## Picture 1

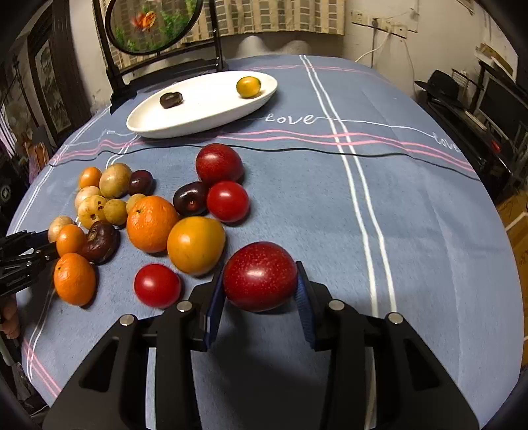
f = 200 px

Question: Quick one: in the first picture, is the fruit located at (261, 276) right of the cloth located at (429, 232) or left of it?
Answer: left

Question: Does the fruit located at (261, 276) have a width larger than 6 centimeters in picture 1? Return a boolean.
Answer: False

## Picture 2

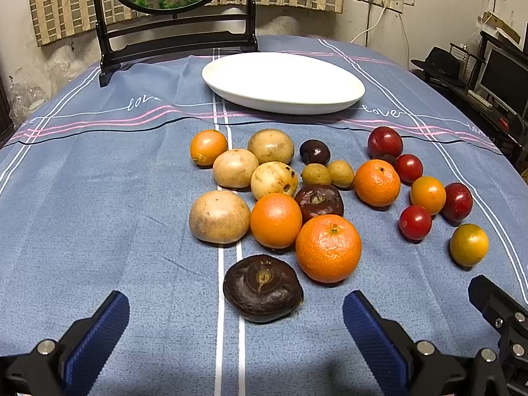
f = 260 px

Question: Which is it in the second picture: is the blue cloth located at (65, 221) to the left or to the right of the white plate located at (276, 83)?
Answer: left

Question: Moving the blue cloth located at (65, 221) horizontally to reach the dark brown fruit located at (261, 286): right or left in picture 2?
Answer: right

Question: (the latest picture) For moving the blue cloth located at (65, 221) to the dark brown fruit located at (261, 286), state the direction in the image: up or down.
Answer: down

